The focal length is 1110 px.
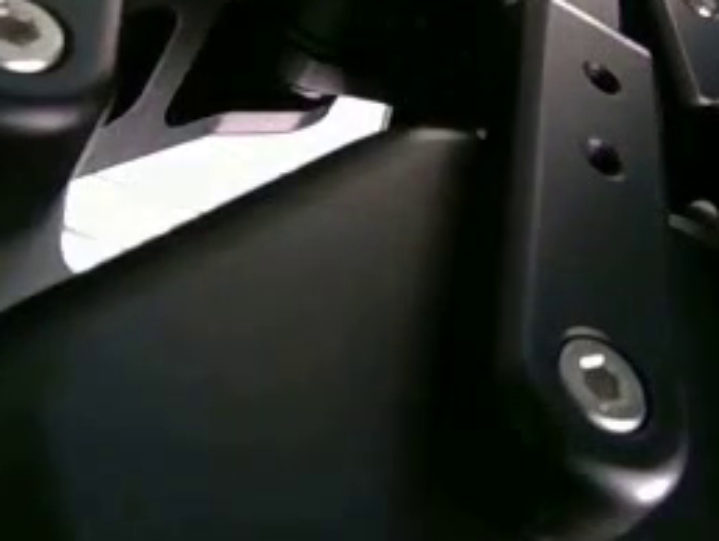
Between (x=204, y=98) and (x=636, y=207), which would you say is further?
(x=204, y=98)

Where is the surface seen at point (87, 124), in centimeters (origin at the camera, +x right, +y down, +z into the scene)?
(-1.9, -1.0, 7.7)

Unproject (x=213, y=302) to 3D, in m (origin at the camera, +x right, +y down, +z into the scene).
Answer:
(-0.009, 0.002, 0.073)

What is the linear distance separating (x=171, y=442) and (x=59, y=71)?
27 millimetres

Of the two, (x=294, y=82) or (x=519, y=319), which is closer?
(x=519, y=319)

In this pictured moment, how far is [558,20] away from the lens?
0.10m

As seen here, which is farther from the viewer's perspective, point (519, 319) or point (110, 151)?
point (110, 151)

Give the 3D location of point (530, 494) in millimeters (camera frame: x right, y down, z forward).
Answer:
(11, 13, 69)

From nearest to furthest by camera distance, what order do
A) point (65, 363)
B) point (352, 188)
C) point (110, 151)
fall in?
point (65, 363) < point (352, 188) < point (110, 151)

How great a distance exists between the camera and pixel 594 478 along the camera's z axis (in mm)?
68

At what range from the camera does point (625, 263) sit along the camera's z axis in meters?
0.08

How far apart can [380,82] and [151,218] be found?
37.7cm

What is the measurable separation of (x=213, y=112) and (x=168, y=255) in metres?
0.04

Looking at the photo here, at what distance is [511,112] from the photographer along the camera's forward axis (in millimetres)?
92

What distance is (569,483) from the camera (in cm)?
6.8

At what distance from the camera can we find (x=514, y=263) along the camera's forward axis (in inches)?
3.03

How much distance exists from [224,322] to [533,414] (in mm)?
20

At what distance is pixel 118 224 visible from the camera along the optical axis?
486 millimetres

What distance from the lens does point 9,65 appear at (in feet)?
0.24

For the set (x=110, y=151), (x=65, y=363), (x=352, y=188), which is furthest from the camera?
(x=110, y=151)

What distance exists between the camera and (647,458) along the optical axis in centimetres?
7.0
